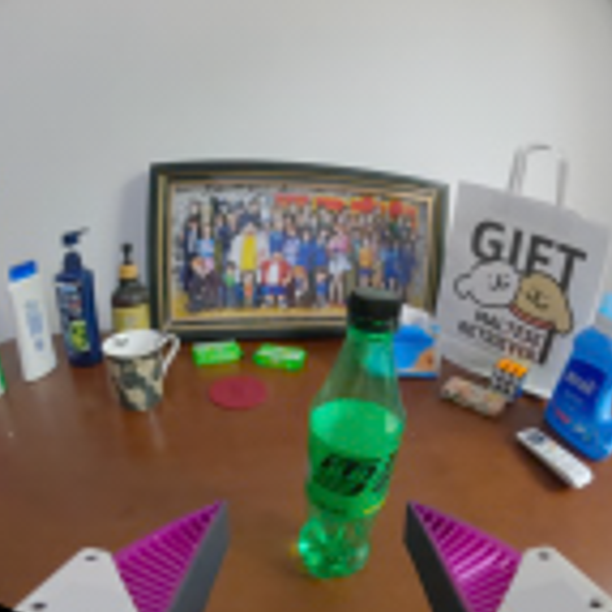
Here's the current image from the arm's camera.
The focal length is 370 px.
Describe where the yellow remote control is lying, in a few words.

The remote is white, on the table's right side.

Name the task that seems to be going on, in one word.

Grasping

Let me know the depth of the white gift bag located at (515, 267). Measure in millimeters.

The camera is 587 mm from the white gift bag located at (515, 267).

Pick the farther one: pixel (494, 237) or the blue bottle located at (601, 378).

I'd go with pixel (494, 237).

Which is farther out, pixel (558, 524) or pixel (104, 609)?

The more distant is pixel (558, 524).

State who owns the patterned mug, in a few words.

Can't tell from the photo.

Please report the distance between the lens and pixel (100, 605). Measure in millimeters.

About 59 mm.

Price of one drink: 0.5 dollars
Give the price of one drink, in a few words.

0.5 dollars

